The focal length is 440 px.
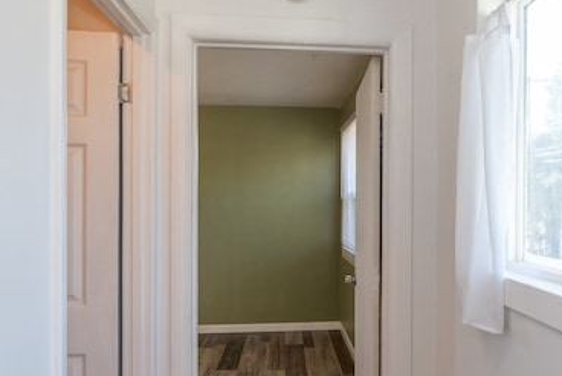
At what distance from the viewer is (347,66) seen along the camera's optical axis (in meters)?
3.28

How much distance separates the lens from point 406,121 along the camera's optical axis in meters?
1.82

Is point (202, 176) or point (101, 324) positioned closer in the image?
point (101, 324)

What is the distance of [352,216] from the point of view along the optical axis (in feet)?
13.2

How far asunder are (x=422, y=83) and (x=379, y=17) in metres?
0.33

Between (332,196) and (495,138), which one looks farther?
(332,196)

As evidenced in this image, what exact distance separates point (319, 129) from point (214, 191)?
1.29 metres

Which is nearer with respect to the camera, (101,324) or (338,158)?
(101,324)

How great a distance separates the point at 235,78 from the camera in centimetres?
378

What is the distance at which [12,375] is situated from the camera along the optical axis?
902mm

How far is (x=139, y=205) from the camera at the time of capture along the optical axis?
5.70 ft

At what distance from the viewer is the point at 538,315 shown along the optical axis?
104 centimetres

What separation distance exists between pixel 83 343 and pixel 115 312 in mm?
156

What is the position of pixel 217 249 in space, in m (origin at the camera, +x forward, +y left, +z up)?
(4.71, 0.63, -0.65)

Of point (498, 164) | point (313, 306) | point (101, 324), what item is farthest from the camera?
point (313, 306)

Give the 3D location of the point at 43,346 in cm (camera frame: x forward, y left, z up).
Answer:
(101, 50, -34)

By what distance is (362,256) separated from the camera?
86.5 inches

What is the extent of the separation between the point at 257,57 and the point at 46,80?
230 cm

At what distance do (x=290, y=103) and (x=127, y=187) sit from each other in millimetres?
3052

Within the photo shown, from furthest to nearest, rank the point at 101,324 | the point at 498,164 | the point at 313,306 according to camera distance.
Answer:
the point at 313,306 → the point at 101,324 → the point at 498,164

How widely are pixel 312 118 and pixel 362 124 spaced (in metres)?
2.46

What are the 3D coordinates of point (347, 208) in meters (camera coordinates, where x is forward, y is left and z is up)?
(4.21, -0.66, -0.20)

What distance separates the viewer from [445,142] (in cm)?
171
